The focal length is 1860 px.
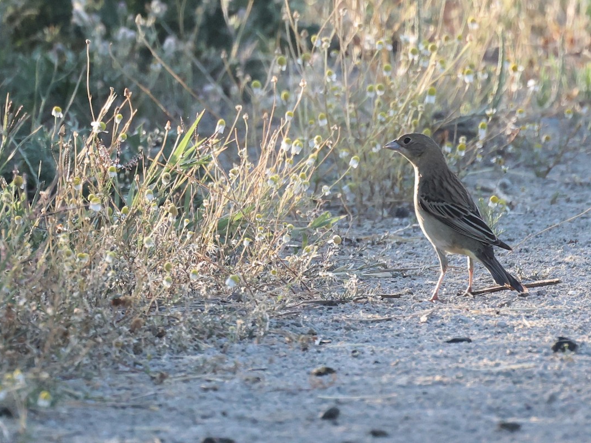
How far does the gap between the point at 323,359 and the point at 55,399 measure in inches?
63.0

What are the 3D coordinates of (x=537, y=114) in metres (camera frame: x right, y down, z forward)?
(2.16, -0.95, 16.59)

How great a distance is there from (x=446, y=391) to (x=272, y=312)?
1.90 meters

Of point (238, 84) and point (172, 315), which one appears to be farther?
point (238, 84)

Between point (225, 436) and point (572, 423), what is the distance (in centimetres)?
126

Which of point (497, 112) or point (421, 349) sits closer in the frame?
point (421, 349)

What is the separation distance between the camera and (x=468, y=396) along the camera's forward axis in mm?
7195

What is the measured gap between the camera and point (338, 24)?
13084mm

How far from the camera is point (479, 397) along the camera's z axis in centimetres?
717

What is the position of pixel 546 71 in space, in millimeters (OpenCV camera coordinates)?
(2476, -1484, 18311)

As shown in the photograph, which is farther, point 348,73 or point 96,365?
point 348,73

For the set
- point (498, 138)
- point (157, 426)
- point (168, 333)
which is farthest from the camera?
point (498, 138)

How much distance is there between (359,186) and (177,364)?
5.18 metres

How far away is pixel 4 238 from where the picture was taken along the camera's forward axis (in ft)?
26.0

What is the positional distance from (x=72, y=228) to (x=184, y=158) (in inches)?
81.0

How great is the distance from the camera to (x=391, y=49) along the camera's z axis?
13183mm

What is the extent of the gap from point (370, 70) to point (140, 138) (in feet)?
16.9

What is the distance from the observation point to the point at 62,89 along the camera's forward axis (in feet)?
48.0

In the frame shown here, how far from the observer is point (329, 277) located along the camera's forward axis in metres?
10.2

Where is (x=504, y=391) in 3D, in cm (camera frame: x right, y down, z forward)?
(82, 67, 727)

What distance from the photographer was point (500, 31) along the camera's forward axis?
13419 millimetres

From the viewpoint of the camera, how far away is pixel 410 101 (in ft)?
43.1

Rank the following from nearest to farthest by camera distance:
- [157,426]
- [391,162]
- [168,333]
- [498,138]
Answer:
[157,426]
[168,333]
[391,162]
[498,138]
